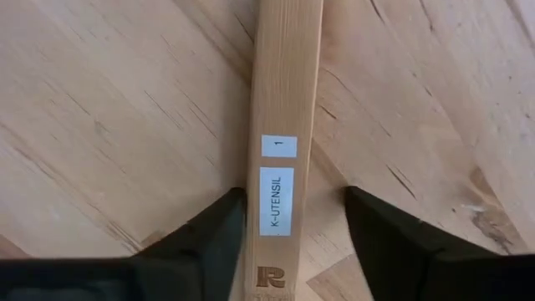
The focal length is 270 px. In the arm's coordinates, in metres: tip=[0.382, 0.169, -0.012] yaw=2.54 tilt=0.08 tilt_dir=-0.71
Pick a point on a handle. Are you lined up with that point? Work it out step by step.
Handle: pixel (280, 133)
Where the gripper would land: (298, 196)
Error right in the image: about -0.007 m
Error up in the image: about 0.031 m
Image right, in the arm's axes = (cos(yaw), sin(yaw)) = (cos(2.54), sin(2.54)) = (-0.824, 0.566)
Image up, in the arm's axes = (-sin(yaw), cos(yaw)) = (-0.566, -0.824)
Move = error right * image right + error up * image up = -0.007 * (-0.824, 0.566) + 0.031 * (-0.566, -0.824) = (-0.012, -0.030) m
Target = tip + move = (0.382, 0.169) + (-0.012, -0.030) = (0.370, 0.139) m
Length of the move = sqrt((-0.012)^2 + (-0.030)^2) = 0.032 m
Lined up (within 0.02 m)? 0.032 >= 0.02, so no
